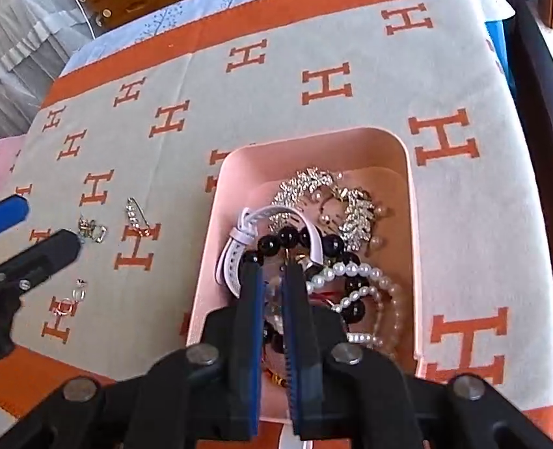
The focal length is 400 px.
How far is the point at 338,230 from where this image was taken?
0.832ft

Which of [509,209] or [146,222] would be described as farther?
[146,222]

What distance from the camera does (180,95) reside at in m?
0.414

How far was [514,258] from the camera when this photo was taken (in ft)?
0.684

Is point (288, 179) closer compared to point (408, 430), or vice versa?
point (408, 430)

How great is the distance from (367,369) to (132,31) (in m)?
0.650

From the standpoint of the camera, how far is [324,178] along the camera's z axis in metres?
0.271

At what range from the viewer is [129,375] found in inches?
11.07

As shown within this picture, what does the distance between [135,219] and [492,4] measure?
567 mm

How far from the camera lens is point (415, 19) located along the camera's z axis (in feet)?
1.066

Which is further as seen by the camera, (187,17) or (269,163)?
(187,17)

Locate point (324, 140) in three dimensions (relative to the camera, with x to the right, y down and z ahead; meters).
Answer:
(0.032, -0.055, 0.254)

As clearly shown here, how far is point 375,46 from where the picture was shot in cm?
33.0

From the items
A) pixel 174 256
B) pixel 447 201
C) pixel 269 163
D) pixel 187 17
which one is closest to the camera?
pixel 447 201

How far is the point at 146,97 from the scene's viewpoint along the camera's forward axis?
17.44 inches

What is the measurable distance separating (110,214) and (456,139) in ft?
1.042

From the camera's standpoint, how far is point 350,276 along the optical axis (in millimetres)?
228

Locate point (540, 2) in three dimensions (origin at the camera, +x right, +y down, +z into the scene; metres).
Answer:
(0.602, -0.472, 0.644)

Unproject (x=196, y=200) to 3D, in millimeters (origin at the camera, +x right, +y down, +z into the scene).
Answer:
(-67, -20, 332)

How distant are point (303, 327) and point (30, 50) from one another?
5.235ft

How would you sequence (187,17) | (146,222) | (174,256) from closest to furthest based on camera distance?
1. (174,256)
2. (146,222)
3. (187,17)

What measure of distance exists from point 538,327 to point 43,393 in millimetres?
395

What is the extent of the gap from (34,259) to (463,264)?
23.4 cm
